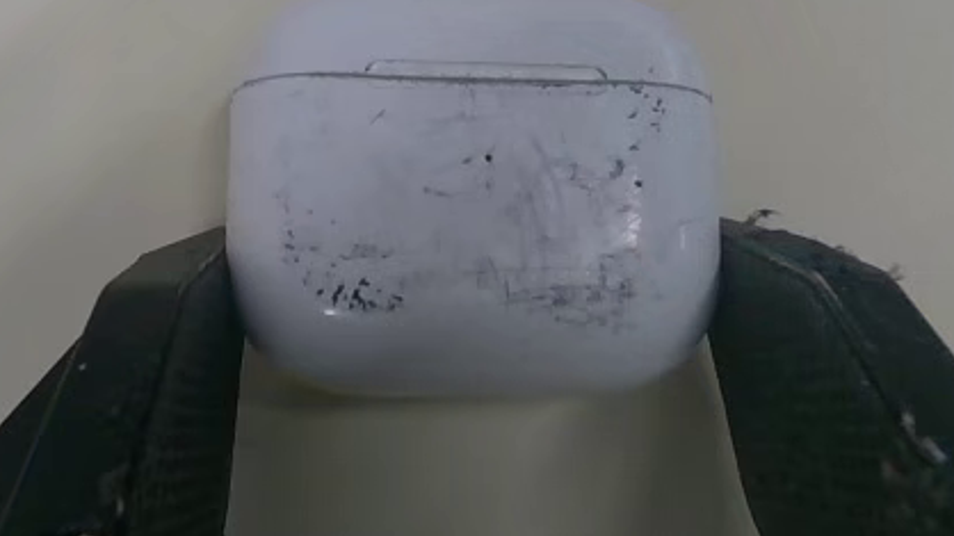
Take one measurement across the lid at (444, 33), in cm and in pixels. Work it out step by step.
Physical size ≈ 4.2 cm
Edge pixels: (273, 29), (686, 39)
Size in the image = sqrt((686 - 273)^2 + (39 - 29)^2) = 413 px
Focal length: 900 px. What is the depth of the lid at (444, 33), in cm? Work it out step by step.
Depth = focal length * physical size / size in the image = 900 * 4.2 / 413 = 9.2 cm
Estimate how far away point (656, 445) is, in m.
0.098
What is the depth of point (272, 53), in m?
0.089
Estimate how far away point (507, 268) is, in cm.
8.2
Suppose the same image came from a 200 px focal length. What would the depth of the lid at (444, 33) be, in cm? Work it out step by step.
Depth = focal length * physical size / size in the image = 200 * 4.2 / 413 = 2.0 cm
